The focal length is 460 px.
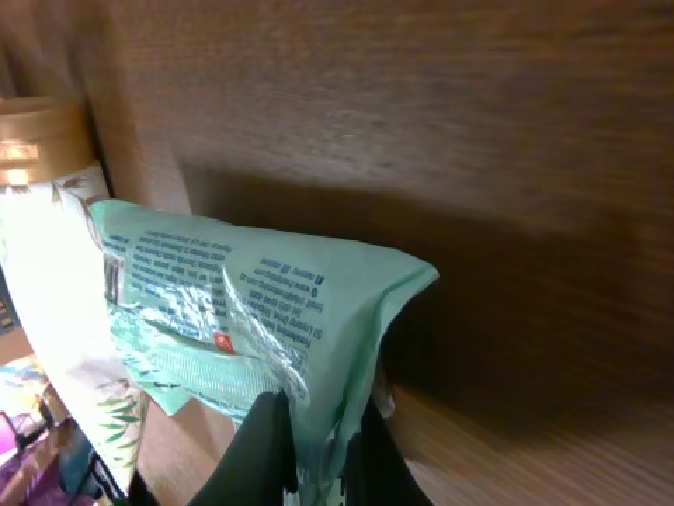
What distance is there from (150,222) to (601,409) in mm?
108

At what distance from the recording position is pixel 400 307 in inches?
3.03

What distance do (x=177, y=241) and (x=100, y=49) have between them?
0.338 ft

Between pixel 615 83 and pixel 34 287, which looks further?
pixel 34 287

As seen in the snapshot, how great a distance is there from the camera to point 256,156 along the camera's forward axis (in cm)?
11.2

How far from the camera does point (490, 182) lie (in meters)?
0.07

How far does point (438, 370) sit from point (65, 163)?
0.17 meters

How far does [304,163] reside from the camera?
3.93 inches

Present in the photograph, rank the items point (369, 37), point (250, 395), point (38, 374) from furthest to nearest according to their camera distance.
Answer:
point (38, 374) > point (250, 395) > point (369, 37)

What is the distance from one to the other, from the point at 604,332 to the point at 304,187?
0.06m

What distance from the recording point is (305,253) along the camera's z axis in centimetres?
8.5

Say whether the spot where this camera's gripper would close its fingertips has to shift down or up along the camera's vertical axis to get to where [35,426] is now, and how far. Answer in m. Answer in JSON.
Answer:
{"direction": "down", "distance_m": 0.794}

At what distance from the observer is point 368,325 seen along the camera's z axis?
0.251ft

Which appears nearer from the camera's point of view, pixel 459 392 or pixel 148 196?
pixel 459 392

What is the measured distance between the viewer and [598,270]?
0.205 ft

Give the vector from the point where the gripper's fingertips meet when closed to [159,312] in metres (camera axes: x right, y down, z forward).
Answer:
(-0.038, -0.020, 0.017)

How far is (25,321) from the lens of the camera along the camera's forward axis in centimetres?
21.2

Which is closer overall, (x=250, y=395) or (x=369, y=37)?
(x=369, y=37)

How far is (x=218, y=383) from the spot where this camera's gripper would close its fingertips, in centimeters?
2.4

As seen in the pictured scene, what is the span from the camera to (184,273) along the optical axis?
10.2 centimetres

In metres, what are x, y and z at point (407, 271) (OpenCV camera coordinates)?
(0.012, 0.003, 0.079)

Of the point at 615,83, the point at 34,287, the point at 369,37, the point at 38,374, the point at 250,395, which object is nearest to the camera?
the point at 615,83

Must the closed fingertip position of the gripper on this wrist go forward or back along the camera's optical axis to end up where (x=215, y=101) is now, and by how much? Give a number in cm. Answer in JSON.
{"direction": "forward", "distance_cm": 2.2}

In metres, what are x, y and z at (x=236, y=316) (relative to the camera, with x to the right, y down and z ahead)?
(-0.020, 0.013, 0.091)

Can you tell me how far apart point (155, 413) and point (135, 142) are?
0.737 feet

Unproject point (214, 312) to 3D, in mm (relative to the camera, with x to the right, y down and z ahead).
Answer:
(-27, 13, 97)
